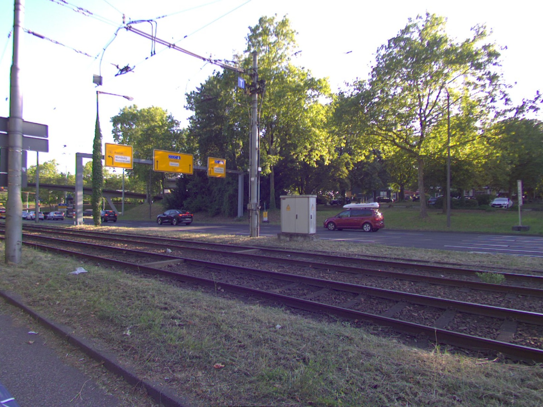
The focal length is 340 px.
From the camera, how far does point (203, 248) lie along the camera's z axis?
1337 centimetres

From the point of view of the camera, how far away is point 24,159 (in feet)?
27.1

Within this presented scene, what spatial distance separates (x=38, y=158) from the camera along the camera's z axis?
1314 inches

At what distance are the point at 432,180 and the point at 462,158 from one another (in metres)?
4.56

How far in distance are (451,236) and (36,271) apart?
2073cm

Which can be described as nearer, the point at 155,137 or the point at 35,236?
the point at 35,236

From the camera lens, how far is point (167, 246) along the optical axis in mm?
14340

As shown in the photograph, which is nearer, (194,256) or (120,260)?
(120,260)

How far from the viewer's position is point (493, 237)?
19447mm

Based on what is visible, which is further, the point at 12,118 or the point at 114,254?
the point at 114,254

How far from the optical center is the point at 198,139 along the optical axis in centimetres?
4625

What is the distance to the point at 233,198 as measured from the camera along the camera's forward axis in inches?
1687

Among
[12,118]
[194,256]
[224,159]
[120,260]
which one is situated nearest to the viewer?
[12,118]

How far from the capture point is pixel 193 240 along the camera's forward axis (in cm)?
1546

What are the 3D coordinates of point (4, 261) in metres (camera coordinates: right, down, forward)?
(-6.49, 1.37, 7.80)

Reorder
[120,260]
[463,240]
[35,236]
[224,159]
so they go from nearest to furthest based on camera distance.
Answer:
1. [120,260]
2. [463,240]
3. [35,236]
4. [224,159]

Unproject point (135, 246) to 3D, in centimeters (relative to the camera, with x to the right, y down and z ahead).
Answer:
(-580, 177, 1403)

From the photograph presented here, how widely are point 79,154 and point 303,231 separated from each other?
21728 millimetres

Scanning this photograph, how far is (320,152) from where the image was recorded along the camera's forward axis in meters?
37.9

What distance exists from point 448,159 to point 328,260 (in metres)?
26.9

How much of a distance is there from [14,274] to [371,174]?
5343cm

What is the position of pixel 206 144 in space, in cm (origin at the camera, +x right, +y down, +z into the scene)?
(-905, -791, 4650)

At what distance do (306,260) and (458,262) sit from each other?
12.8ft
